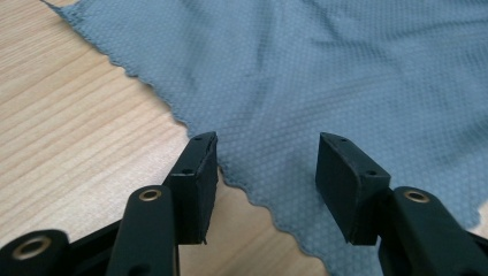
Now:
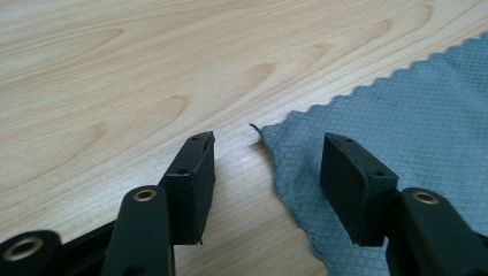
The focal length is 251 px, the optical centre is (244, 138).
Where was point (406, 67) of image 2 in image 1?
out of view
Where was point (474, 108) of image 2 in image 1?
out of view
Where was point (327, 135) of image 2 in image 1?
on the gripper
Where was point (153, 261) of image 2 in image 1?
on the gripper
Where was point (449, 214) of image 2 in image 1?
on the gripper
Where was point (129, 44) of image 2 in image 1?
out of view
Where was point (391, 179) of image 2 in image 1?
on the gripper
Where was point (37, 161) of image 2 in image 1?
out of view
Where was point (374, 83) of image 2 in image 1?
out of view
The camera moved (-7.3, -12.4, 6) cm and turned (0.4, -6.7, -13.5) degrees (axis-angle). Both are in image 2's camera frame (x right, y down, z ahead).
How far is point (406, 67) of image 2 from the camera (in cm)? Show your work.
In image 1: out of view, so can't triangulate
Depth ≈ 13.9 cm
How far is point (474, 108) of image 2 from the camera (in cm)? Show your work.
In image 1: out of view, so can't triangulate
Depth ≈ 12.8 cm
